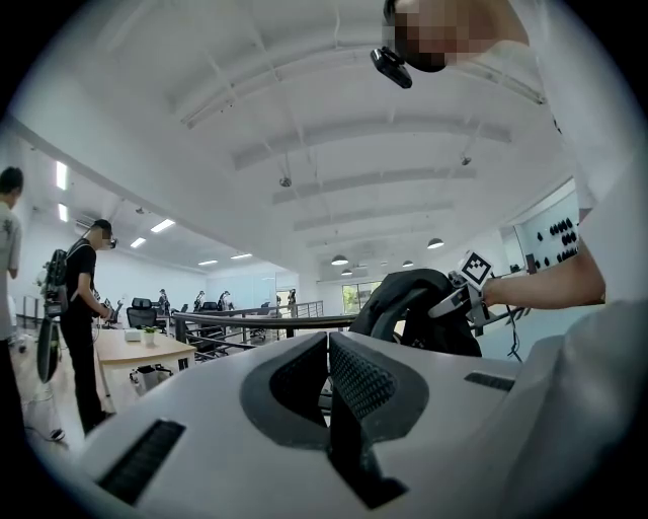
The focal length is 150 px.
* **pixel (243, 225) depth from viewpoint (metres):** 2.76
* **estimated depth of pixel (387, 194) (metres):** 3.69
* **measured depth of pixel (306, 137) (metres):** 2.06
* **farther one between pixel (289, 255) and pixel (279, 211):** pixel (289, 255)
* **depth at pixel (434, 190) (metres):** 3.42
